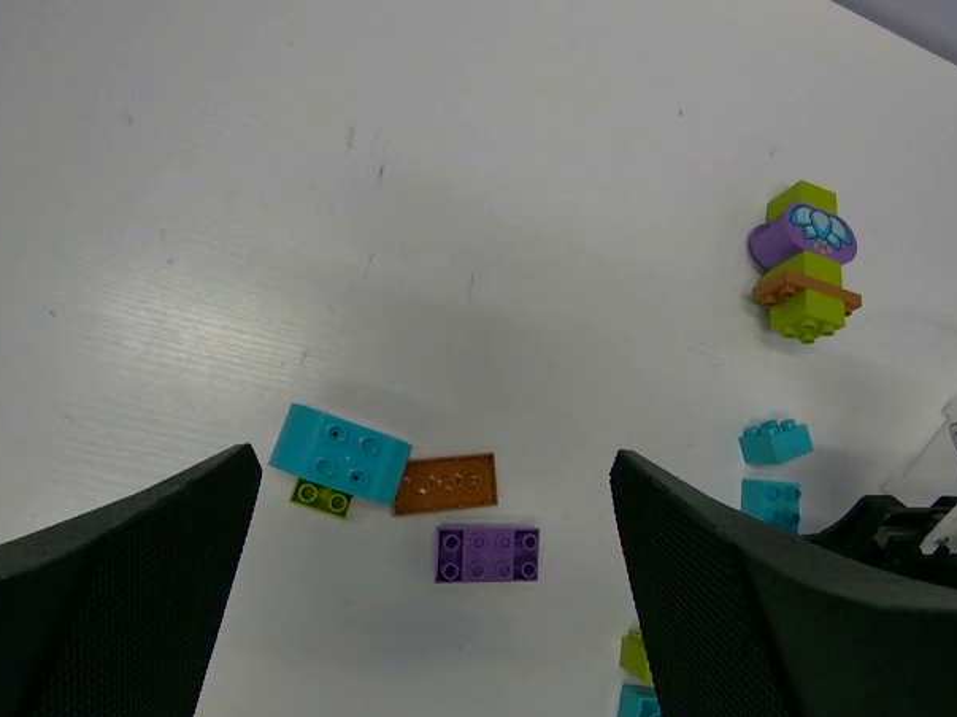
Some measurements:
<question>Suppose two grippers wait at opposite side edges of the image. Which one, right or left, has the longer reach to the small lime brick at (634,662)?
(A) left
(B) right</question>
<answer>A</answer>
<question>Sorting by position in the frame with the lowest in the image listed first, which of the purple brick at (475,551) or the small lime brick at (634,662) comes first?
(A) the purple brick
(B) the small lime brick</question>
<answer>B</answer>
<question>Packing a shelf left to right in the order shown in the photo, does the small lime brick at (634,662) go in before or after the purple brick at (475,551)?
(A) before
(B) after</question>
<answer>B</answer>
